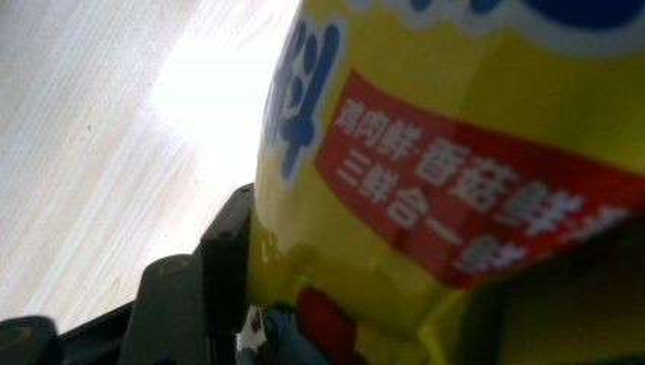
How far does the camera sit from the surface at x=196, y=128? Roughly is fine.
23 centimeters.
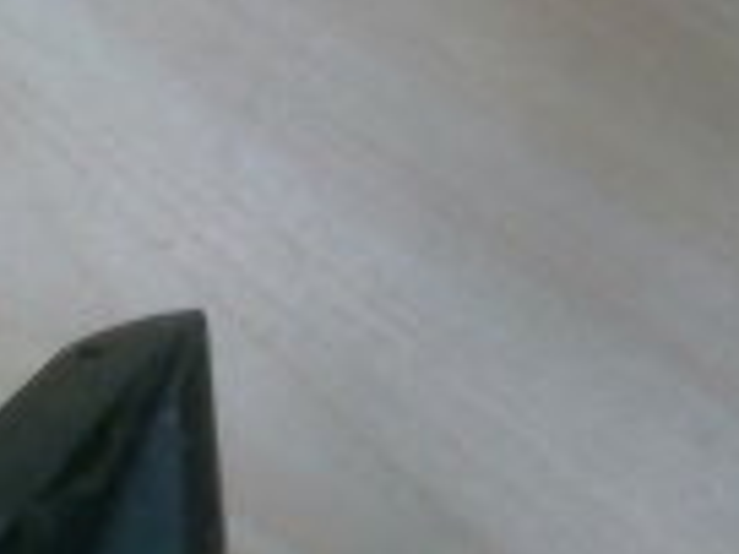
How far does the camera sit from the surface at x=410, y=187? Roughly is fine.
14 centimeters.
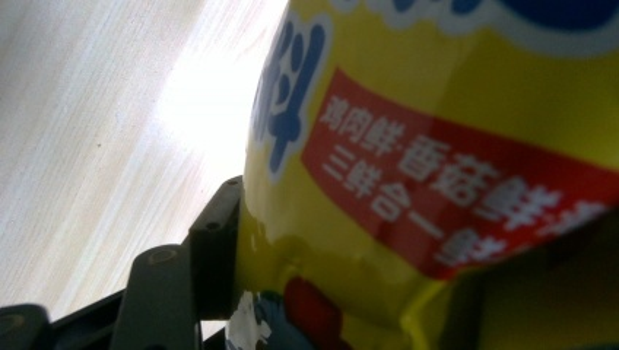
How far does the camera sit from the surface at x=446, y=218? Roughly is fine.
5 centimeters.
